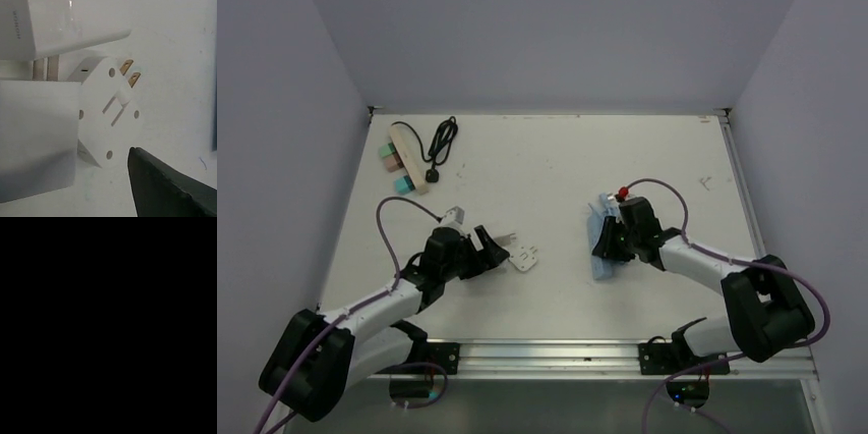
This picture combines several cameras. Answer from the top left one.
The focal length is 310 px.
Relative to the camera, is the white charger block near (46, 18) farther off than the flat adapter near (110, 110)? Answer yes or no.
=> No
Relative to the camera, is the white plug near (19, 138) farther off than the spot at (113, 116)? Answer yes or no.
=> No
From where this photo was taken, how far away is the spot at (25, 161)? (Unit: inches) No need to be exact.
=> 6
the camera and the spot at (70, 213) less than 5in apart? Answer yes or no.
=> No
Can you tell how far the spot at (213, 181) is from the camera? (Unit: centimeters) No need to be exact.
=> 37
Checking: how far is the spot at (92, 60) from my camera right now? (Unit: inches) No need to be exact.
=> 8
